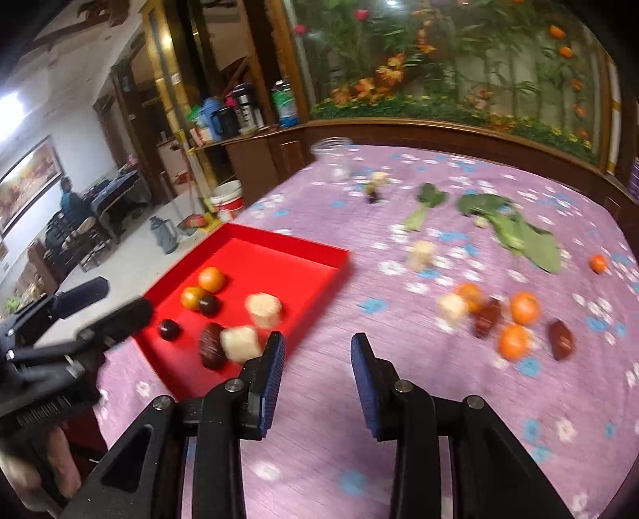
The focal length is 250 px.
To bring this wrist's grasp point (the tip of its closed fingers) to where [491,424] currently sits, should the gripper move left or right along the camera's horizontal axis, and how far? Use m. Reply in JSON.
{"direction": "right", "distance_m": 0.053}

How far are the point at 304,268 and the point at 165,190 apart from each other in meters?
3.715

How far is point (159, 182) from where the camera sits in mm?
2911

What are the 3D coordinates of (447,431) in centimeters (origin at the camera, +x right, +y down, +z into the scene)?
(4.4, 5.2, 6.1)

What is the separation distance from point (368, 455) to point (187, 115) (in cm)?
225.1

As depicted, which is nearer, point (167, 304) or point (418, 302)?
point (418, 302)

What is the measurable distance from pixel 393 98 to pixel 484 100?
497 millimetres

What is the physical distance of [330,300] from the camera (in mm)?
262

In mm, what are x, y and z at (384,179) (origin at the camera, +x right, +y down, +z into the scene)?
(135, -187, 440)

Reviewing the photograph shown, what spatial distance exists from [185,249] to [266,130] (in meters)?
1.226

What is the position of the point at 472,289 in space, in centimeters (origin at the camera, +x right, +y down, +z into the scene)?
(15.5, 1.4, 20.7)

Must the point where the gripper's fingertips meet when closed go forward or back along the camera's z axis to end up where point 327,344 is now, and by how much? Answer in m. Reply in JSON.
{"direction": "forward", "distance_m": 0.102}

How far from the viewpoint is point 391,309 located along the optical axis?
245 millimetres

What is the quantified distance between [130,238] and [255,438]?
3.559 metres

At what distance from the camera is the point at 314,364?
0.218m

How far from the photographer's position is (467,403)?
63 millimetres

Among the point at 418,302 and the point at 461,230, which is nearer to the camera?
the point at 418,302

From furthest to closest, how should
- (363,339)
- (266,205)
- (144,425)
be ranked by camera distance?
1. (266,205)
2. (363,339)
3. (144,425)

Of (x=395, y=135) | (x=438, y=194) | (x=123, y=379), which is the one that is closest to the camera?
(x=123, y=379)

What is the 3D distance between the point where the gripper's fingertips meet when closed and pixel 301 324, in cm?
9.6

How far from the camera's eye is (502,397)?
0.486 feet

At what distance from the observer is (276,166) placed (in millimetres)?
1454

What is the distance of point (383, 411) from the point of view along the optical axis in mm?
69

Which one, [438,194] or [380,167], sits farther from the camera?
[380,167]

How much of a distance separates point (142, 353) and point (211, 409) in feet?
0.740

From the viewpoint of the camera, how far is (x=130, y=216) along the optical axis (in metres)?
3.106

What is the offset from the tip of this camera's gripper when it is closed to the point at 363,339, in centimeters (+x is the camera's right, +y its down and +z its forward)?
(2.1, -0.6, -1.8)
